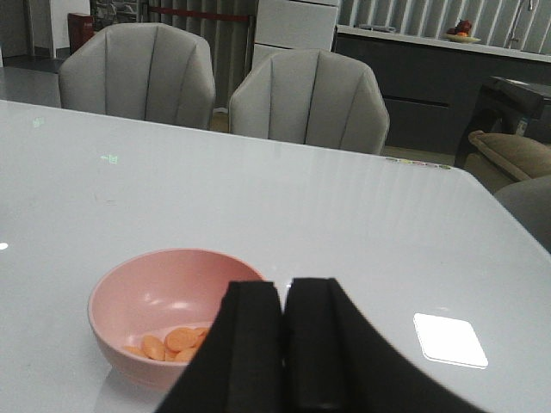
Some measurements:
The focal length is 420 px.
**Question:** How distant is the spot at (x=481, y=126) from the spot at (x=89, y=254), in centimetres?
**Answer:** That's roughly 195.3cm.

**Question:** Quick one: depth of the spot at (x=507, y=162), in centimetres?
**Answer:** That's 142.1cm.

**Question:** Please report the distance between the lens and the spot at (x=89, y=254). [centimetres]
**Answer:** I'd say 45.5cm.

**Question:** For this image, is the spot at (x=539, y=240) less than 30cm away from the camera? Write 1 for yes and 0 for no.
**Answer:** 0

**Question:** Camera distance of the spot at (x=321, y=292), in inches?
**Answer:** Roughly 4.3in from the viewpoint.

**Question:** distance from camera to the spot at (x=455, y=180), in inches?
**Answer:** I'd say 32.2in.

